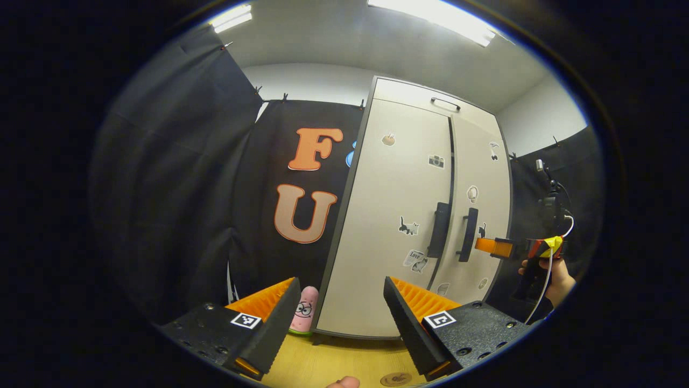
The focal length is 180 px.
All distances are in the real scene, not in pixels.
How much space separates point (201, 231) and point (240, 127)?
628 mm

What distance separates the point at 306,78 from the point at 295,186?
1388 mm

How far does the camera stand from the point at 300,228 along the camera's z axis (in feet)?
2.68

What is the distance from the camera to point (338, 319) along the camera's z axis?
1.153 ft

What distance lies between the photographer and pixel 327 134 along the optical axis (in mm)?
904

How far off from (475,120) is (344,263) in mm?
697

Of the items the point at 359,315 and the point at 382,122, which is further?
the point at 382,122

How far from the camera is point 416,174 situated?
15.93 inches

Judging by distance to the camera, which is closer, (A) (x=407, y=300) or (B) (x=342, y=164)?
(A) (x=407, y=300)

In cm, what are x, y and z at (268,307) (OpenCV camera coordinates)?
(-5.1, 8.7, 8.8)

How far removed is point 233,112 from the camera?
0.65 meters

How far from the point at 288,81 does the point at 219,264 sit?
6.086 ft

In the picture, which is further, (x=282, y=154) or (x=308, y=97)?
(x=308, y=97)

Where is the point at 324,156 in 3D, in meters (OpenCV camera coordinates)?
(-0.093, -0.239, 0.878)

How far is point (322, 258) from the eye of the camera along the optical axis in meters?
0.81

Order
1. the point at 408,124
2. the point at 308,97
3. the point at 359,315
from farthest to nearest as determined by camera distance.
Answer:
the point at 308,97
the point at 408,124
the point at 359,315

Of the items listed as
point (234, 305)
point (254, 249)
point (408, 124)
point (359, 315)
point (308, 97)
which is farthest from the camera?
point (308, 97)

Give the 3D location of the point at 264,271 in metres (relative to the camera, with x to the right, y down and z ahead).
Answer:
(-0.428, 0.461, 0.790)

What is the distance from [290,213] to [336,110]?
2.437 feet

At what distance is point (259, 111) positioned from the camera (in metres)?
0.91

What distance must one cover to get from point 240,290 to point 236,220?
0.45 m

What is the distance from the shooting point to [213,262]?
1.899 feet

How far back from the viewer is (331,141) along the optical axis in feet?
2.94
